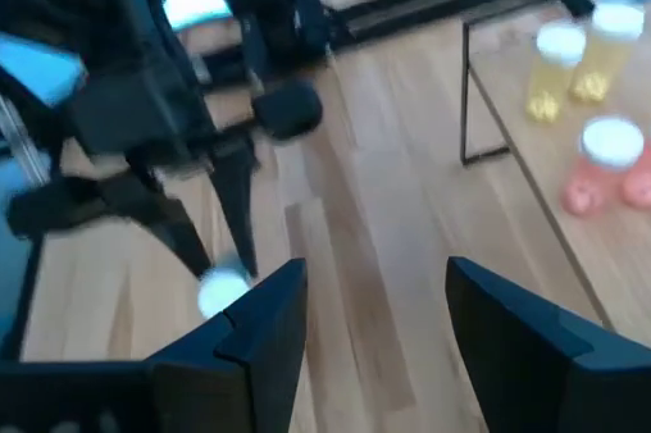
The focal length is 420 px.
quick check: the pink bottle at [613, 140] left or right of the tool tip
Right.
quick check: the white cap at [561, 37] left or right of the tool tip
Right.
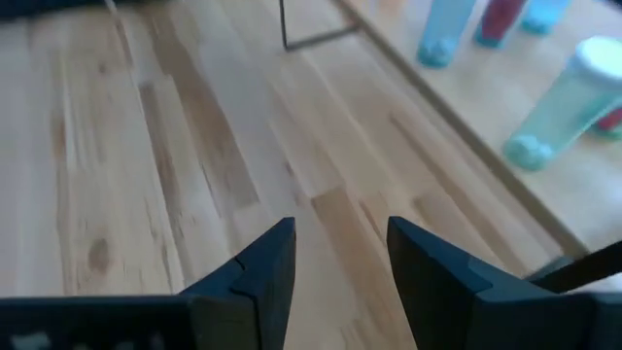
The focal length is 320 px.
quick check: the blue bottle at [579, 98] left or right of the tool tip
Right.
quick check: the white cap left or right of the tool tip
Right.
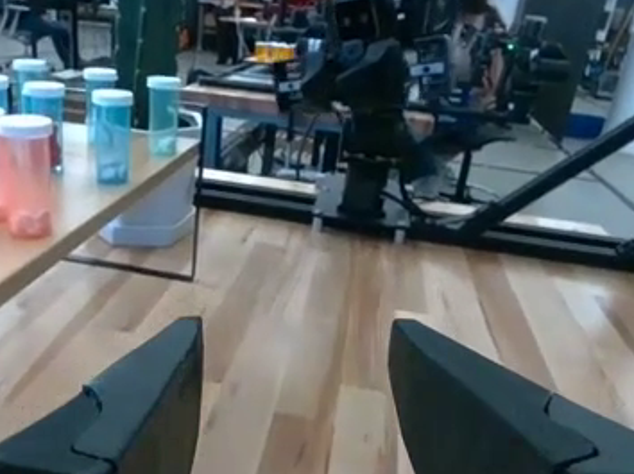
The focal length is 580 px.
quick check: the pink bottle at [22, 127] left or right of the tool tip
Left.
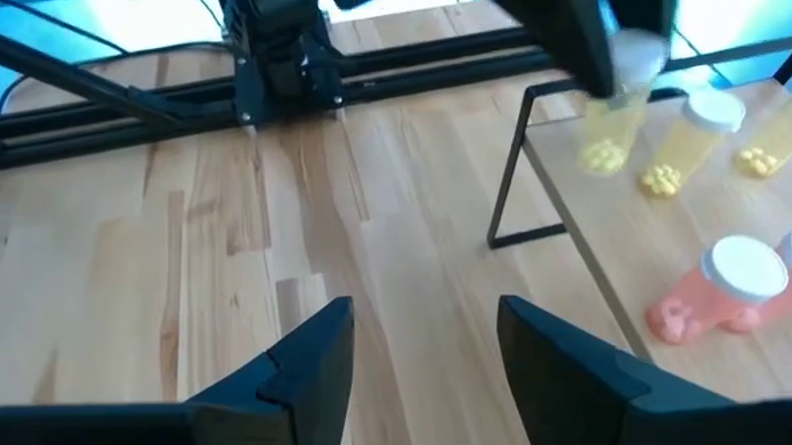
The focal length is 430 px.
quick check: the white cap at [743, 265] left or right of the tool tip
Right.
